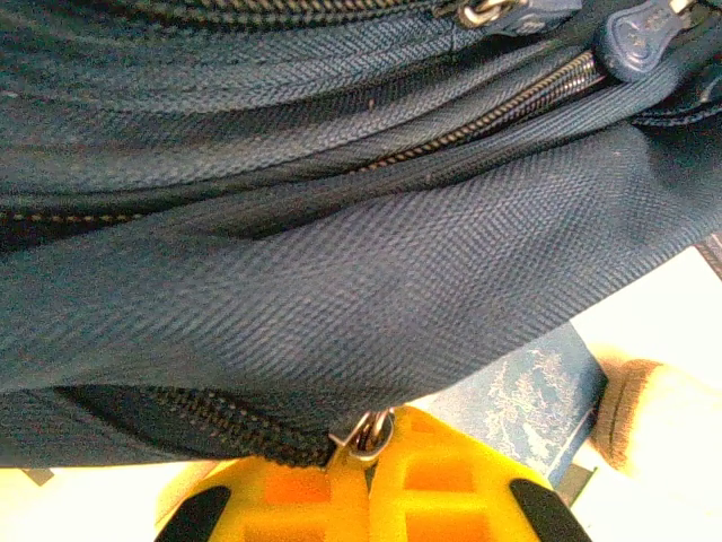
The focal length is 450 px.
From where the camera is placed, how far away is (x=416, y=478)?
0.070 meters

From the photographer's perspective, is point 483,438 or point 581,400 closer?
point 483,438

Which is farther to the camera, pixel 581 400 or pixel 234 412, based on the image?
pixel 581 400

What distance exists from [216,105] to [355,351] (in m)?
0.048

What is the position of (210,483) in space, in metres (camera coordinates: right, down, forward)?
(-0.022, 0.031, 0.064)

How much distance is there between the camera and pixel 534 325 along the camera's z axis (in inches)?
3.01

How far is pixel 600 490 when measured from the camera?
219 mm

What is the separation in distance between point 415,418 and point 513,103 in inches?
2.64

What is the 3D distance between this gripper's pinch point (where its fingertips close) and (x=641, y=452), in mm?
172

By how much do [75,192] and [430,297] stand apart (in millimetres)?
57

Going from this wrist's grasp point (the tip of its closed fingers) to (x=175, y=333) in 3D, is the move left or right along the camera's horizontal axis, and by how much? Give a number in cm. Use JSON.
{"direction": "left", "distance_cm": 2.6}

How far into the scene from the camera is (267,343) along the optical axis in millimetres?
60

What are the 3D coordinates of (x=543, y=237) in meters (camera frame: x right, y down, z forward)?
(0.032, -0.006, 0.078)

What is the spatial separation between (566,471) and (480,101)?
198 millimetres

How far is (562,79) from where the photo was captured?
94 millimetres

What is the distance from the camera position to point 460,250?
0.235 feet

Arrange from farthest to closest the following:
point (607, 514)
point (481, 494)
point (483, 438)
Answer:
1. point (607, 514)
2. point (483, 438)
3. point (481, 494)

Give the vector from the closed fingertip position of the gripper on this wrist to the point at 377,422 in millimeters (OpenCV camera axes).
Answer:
(1, -9, -17)

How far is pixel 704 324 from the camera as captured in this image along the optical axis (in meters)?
0.282

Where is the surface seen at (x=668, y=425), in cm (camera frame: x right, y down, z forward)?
(14.2, 7.1, 20.3)

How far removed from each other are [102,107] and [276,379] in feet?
0.170

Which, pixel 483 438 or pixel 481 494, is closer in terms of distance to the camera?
pixel 481 494

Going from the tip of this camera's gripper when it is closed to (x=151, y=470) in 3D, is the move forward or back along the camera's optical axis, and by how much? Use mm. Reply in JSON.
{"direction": "forward", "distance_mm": 45}

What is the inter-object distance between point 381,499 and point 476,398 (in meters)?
0.142

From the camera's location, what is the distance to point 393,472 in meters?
0.067

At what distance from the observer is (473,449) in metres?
0.073

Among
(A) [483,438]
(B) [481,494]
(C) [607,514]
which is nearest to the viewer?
(B) [481,494]
